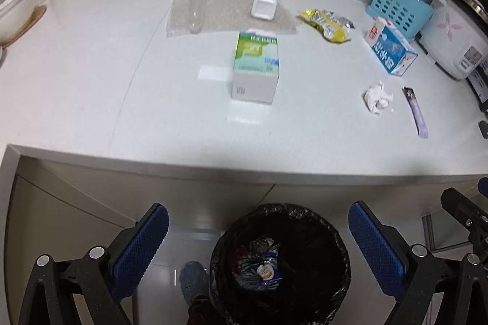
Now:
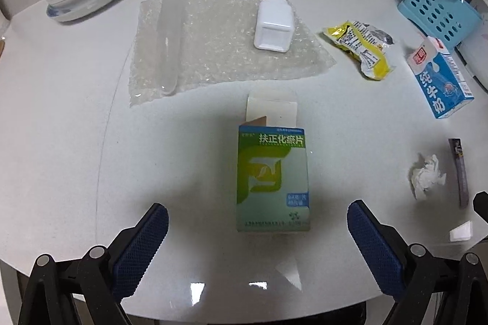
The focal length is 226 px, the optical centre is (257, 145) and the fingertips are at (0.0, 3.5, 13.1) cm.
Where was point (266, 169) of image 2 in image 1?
[253, 48]
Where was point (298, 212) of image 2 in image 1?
[271, 66]
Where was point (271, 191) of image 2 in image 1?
[255, 56]
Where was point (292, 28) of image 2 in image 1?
[275, 3]
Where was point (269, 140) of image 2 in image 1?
[256, 38]
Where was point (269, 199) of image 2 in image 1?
[253, 59]
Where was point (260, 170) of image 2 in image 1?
[250, 48]
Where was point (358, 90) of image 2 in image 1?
[322, 46]
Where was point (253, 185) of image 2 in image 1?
[244, 53]
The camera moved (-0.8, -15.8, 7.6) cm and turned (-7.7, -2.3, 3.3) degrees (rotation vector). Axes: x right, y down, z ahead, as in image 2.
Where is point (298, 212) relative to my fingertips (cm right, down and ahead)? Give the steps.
Match in image 1: (271, 66)
Lens distortion: small
Without the rotation = (271, 66) rotated by (7.7, 2.3, -3.3) degrees = (275, 29)
Parallax in y = 29 - 212 = -183 px
Pixels from centre = 29 - 145 = -116 px
Depth = (focal length * move down - pixels from centre * move ahead) / parallax = (226 * (-15.8) - (-116) * 7.6) / (-183) = (-3570.8 - (-881.6)) / (-183) = -2689.2 / (-183) = 14.7 cm
Right of the camera ~ 2.8 cm
Down from the camera ~ 4.6 cm
Offset = (right, down, depth) - fingertips = (2.8, 4.6, 14.7) - (0.0, 3.5, 13.1) = (2.8, 1.1, 1.6) cm
Between the fingers? maybe
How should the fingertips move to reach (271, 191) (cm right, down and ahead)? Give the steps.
Match in image 1: (255, 56)
Lens distortion: small
Without the rotation = (255, 56) rotated by (7.7, 2.3, -3.3) degrees = (258, 19)
Parallax in y = 19 - 191 = -172 px
Pixels from centre = 19 - 145 = -126 px
Depth = (focal length * move down - pixels from centre * move ahead) / parallax = (226 * (-15.8) - (-126) * 7.6) / (-172) = (-3570.8 - (-957.6)) / (-172) = -2613.2 / (-172) = 15.2 cm
Right of the camera = (x - centre x) * depth / focal length = (271 - 257) * 15.2 / 226 = 0.9 cm
Down from the camera = (y - centre y) * depth / focal length = (191 - 145) * 15.2 / 226 = 3.1 cm
Offset = (right, down, depth) - fingertips = (0.9, 3.1, 15.2) - (0.0, 3.5, 13.1) = (0.9, -0.4, 2.1) cm
Between the fingers? no
